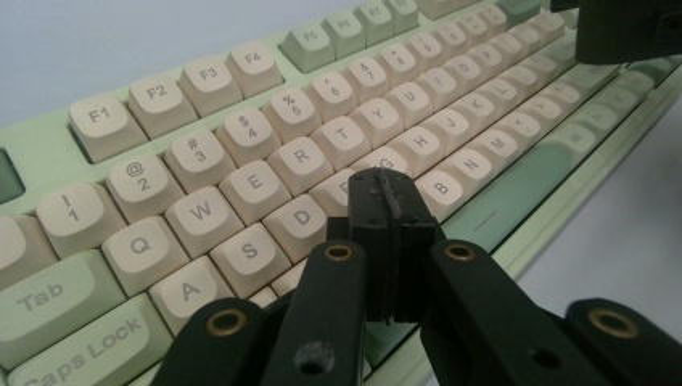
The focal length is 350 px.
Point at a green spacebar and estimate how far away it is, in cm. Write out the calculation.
Position in the image: (491, 214)
Endpoints: (494, 180), (524, 215)
Span in pixels = √((524 − 494)² + (215 − 180)²) = 46 px
Physical span ≈ 1.7 cm
Distance = focal length × physical span ÷ span in pixels = 350 × 1.7 ÷ 46 = 12.9 cm
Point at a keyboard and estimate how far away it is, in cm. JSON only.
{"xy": [174, 180], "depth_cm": 10.8}
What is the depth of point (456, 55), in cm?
16.9
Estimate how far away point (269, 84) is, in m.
0.138
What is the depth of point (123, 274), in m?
0.091
